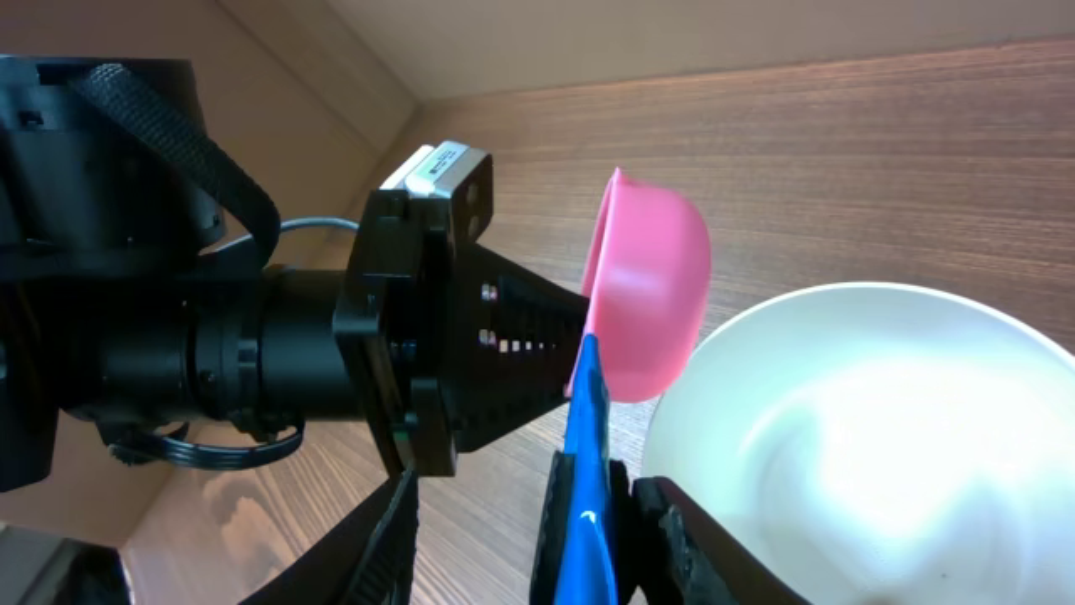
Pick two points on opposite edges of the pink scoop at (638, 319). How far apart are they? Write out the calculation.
Real size: about 6.5 cm
Opposite edges: (623, 400), (664, 191)
Size in the image = sqrt((664 - 623)^2 + (400 - 191)^2) = 213 px
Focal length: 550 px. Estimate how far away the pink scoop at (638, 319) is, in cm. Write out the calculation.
Depth = focal length * real size / size in the image = 550 * 6.5 / 213 = 16.8 cm
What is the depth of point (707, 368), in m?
0.269
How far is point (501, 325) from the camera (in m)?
0.203
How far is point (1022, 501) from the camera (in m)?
0.213
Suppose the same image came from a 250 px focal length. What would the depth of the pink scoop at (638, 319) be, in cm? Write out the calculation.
Depth = focal length * real size / size in the image = 250 * 6.5 / 213 = 7.6 cm
